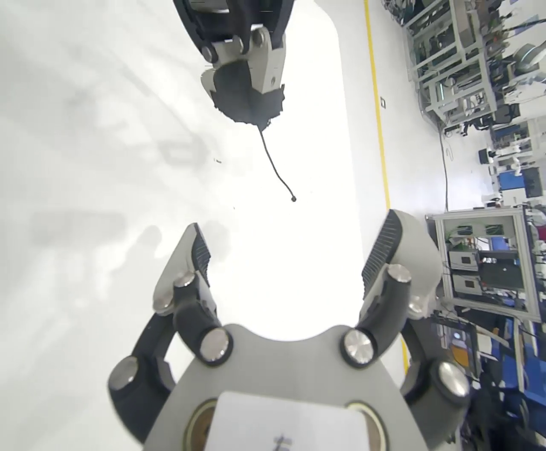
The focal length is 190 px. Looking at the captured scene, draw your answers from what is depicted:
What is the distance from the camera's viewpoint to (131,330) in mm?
218

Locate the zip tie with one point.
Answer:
(273, 164)

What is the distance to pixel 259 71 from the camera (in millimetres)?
120

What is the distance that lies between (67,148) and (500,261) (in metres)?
3.796

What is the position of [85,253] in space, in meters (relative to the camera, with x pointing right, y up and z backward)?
(-0.217, -0.046, -0.202)

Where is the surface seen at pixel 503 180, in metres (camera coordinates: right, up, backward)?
(4.815, 0.694, -4.281)

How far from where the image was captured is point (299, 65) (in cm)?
44.1

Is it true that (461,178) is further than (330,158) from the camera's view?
Yes

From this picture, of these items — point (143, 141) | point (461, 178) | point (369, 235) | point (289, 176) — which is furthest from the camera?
point (461, 178)

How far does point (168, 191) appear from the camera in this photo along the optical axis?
0.838 ft

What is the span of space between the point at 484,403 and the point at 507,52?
4737 mm

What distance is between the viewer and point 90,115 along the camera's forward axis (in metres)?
0.215

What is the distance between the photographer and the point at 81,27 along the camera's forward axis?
0.216 m

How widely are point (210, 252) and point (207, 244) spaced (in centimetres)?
1.3

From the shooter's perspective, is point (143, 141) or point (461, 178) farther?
point (461, 178)

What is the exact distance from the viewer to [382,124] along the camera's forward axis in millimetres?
2286

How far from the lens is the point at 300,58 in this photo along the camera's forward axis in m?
0.447

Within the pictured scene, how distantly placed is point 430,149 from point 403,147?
3.472ft
